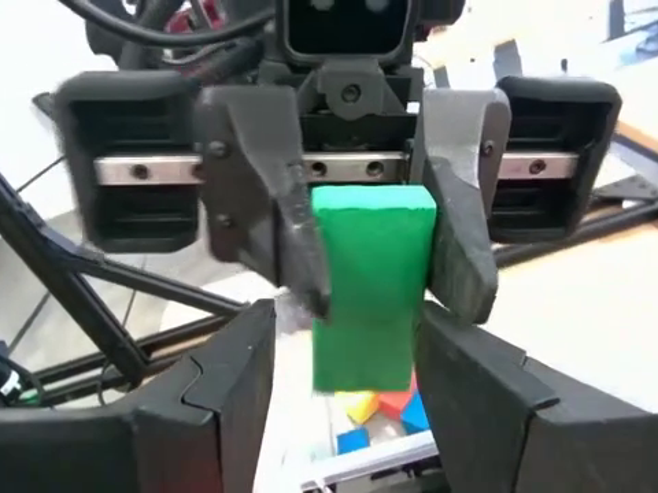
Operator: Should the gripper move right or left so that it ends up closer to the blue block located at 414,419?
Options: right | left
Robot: right
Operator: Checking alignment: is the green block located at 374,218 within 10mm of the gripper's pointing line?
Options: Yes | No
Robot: No
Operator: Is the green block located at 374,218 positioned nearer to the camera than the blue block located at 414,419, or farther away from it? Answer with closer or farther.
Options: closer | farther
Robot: closer
